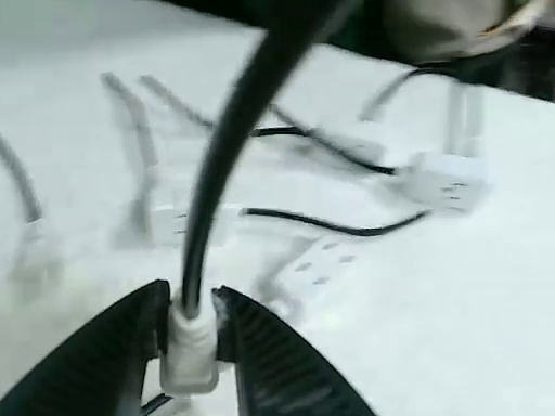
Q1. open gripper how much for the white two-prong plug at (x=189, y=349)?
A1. about 12 mm

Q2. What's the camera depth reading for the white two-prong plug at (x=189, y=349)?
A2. about 122 mm

